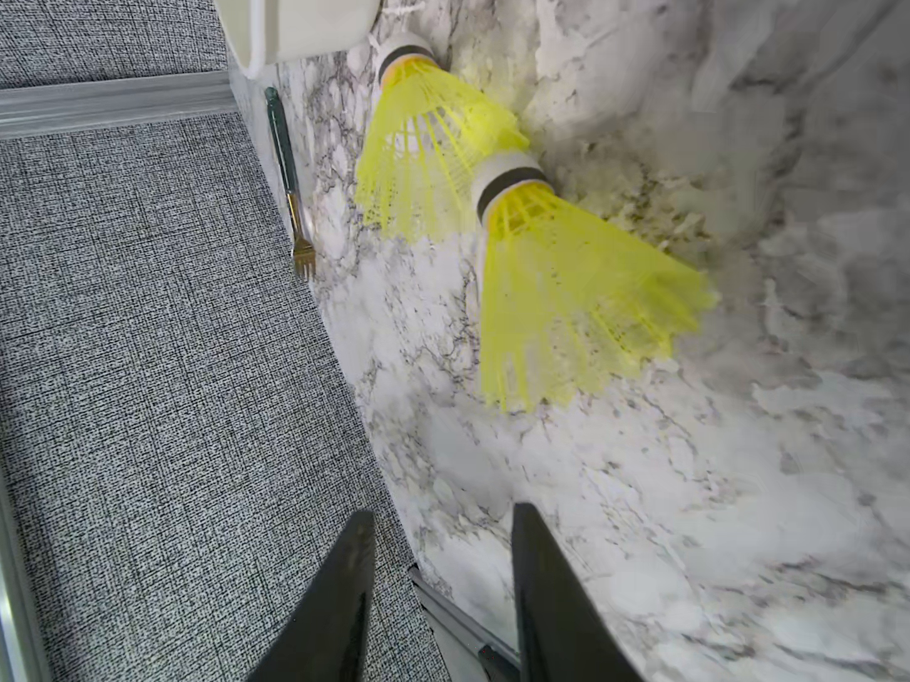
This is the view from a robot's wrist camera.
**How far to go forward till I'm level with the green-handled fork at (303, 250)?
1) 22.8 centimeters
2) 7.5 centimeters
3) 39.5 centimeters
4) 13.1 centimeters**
3) 39.5 centimeters

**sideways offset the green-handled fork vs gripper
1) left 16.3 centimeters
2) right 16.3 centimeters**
1) left 16.3 centimeters

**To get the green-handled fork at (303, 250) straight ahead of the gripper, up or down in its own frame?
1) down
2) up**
1) down

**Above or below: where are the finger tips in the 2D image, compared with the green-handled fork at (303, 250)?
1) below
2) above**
1) below

